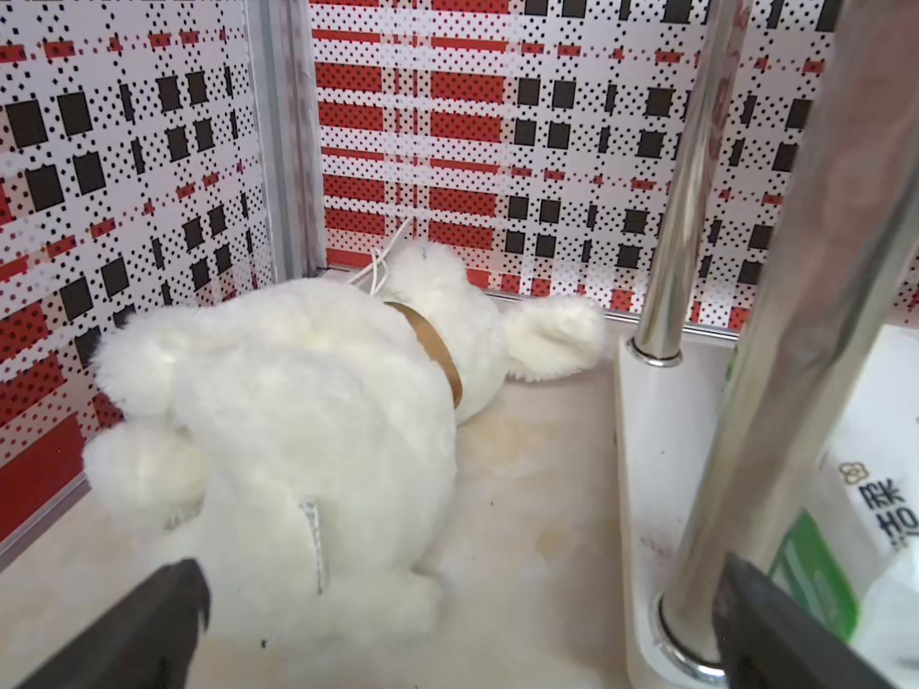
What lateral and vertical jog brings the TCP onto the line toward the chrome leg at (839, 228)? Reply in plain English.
Shift 8.0 centimeters right and 4.8 centimeters up.

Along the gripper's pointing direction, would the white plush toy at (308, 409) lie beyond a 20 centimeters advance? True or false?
False.

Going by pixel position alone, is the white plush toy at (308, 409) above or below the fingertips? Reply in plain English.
The white plush toy at (308, 409) appears above the fingertips in the image.

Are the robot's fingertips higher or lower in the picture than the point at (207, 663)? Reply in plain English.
The robot's fingertips are higher in the picture.

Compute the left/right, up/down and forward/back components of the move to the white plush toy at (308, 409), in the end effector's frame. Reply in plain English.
Go 5.1 centimeters left, 3.7 centimeters down and 9.1 centimeters forward.

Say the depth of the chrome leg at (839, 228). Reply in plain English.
11.0 centimeters from the camera.

